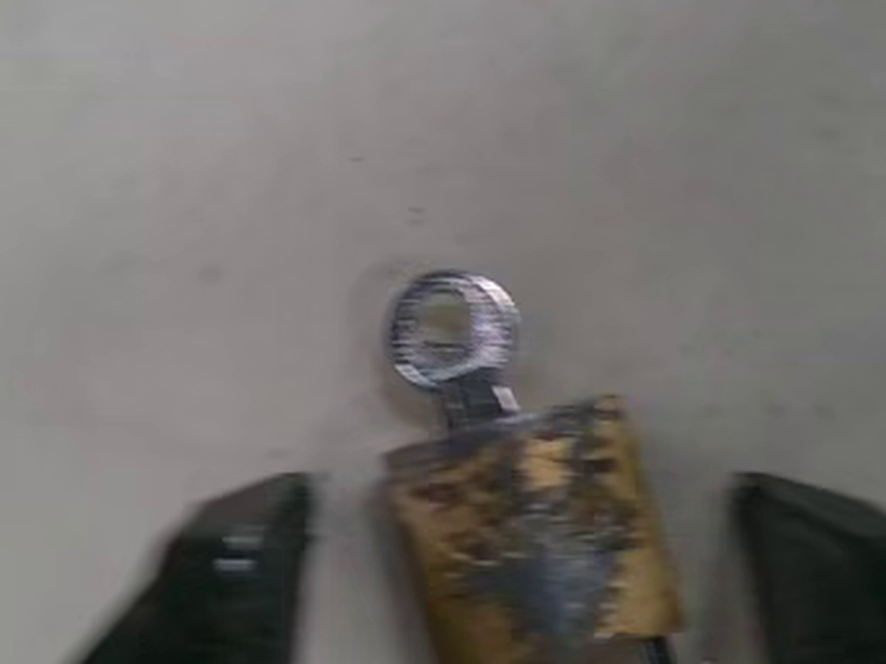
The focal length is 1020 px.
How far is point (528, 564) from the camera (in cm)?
9.4
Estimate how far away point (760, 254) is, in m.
0.105
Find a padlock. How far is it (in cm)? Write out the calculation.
Pixel: (523, 515)
Opposite edges: (419, 598), (659, 527)
Size in pixels = √((659 - 419)² + (598 - 527)²) = 250 px
True size ≈ 2.3 cm
Distance = focal length · true size / size in pixels = 1020 · 2.3 / 250 = 9.4 cm
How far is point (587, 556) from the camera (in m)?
0.094
